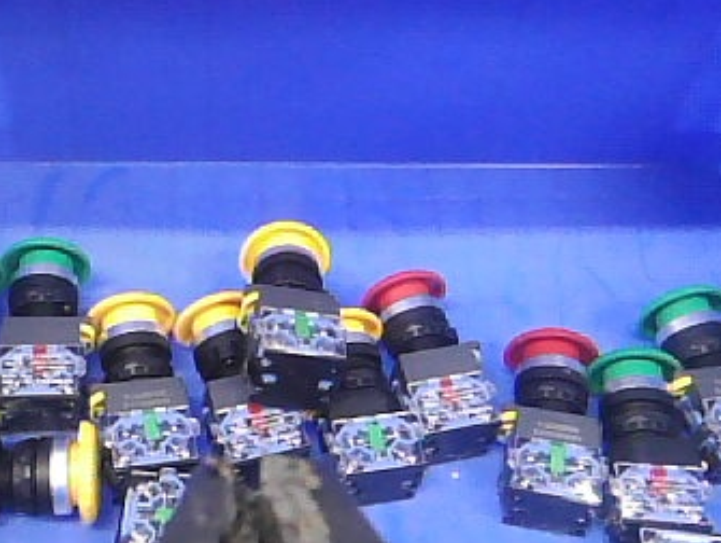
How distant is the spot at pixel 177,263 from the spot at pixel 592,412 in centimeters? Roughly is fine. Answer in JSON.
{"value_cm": 19}

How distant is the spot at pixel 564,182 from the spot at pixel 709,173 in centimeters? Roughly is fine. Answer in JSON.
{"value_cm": 7}

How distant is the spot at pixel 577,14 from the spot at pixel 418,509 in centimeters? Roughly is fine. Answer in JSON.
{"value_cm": 23}

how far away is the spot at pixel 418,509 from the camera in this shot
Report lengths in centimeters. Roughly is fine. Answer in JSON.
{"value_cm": 42}

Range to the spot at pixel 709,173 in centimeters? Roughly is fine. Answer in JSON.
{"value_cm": 56}

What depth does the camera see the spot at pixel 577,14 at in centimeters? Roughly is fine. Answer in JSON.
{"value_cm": 48}

